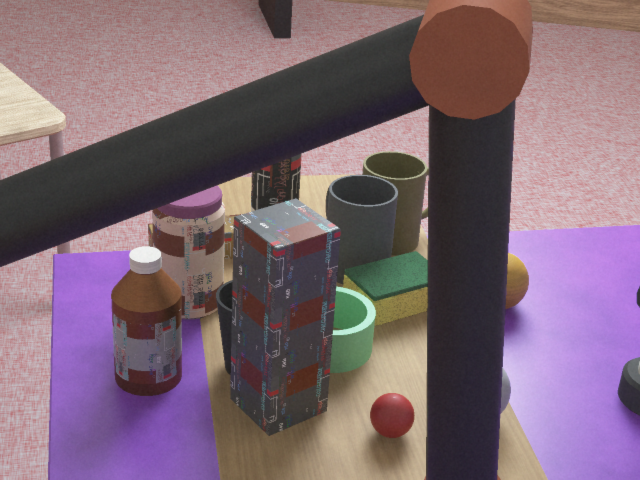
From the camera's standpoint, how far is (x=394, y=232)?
133.4 cm

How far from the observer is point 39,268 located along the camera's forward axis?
258.6 centimetres

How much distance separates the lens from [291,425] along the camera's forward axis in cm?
105.5

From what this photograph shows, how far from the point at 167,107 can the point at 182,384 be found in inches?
96.17

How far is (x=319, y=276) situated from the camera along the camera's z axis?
3.236 ft

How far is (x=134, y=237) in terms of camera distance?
8.982 feet

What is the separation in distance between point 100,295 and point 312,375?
12.53 inches

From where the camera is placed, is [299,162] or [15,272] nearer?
[299,162]

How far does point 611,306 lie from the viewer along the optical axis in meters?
1.28

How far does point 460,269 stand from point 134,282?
482 millimetres

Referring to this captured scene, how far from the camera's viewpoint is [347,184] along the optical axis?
4.255 ft

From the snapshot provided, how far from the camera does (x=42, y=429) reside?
2.09 meters

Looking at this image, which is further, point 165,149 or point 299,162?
point 299,162

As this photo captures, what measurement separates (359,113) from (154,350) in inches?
21.18

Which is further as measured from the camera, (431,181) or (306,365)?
(306,365)

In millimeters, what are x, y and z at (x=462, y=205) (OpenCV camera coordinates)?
(80, -19, 613)

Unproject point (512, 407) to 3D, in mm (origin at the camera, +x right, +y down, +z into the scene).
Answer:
(194, 169, 1103)
